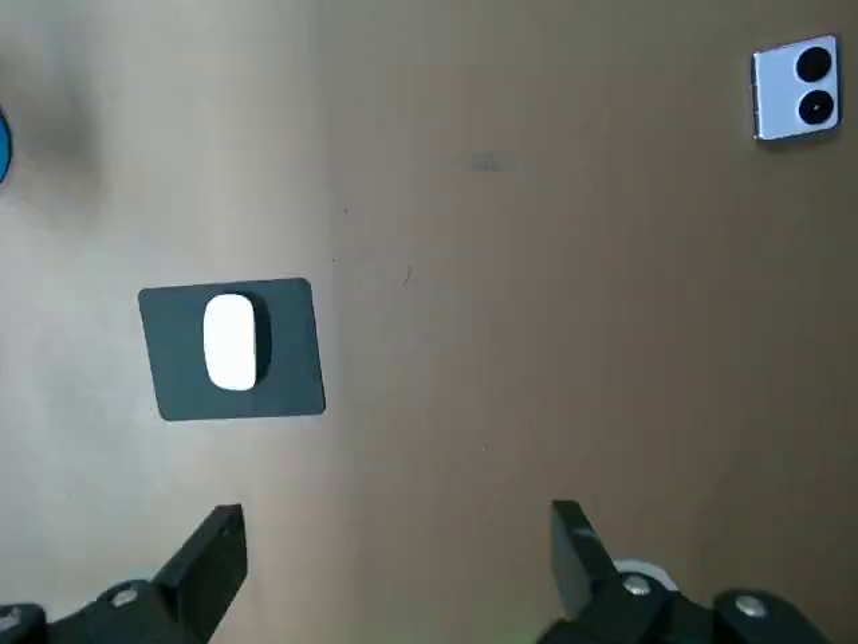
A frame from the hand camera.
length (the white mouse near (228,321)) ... 11 cm.
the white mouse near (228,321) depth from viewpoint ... 58 cm.
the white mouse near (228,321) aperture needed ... 6 cm.
